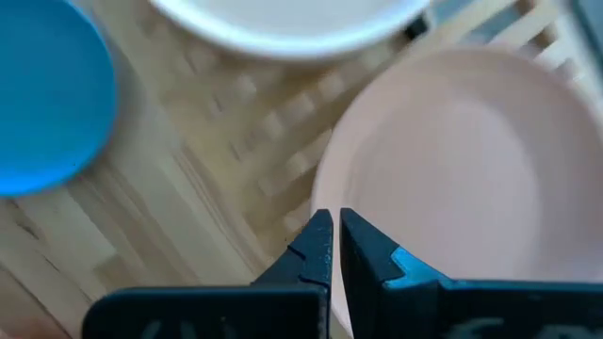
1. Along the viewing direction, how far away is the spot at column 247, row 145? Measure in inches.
13.5 inches
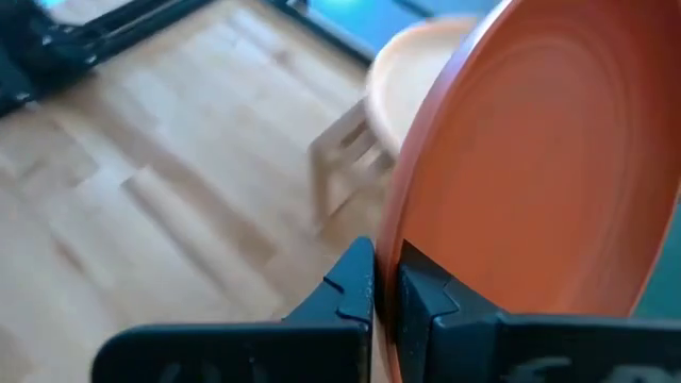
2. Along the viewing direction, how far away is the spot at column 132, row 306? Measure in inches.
16.0 inches
